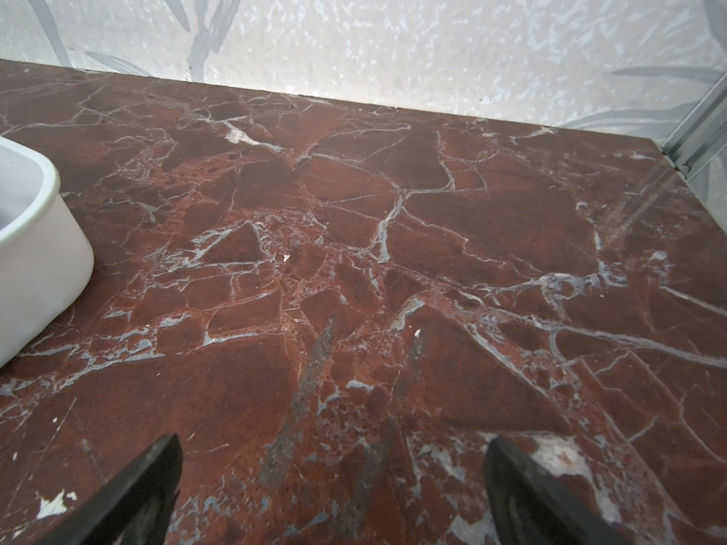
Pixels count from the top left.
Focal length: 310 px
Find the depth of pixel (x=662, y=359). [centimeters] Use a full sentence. Relative to the camera, pixel (x=662, y=359) sits at a depth of 20.8 cm.
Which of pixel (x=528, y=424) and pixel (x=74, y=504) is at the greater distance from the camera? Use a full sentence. When pixel (x=528, y=424) and pixel (x=74, y=504) are compared by camera distance, the farther is pixel (x=528, y=424).
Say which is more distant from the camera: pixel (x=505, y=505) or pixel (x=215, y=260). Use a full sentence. Looking at pixel (x=505, y=505) and pixel (x=215, y=260), the one further back is pixel (x=215, y=260).
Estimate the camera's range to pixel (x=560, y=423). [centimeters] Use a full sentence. The estimated depth of pixel (x=560, y=423) from the camera is 17.6 cm.
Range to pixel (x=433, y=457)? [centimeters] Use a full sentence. The depth of pixel (x=433, y=457) is 15.7 cm.
